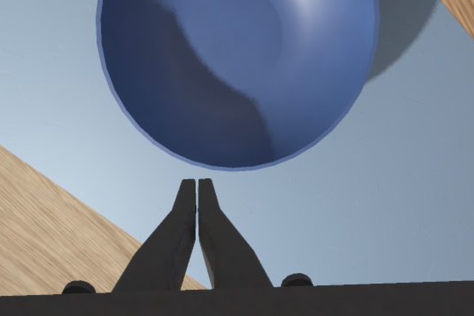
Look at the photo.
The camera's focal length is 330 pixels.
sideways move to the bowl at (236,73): 28 millimetres right
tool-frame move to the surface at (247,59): 36 millimetres right, then 27 millimetres up, then 154 millimetres forward
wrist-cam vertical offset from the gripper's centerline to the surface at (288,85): 9 millimetres up
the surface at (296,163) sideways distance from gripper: 81 millimetres right
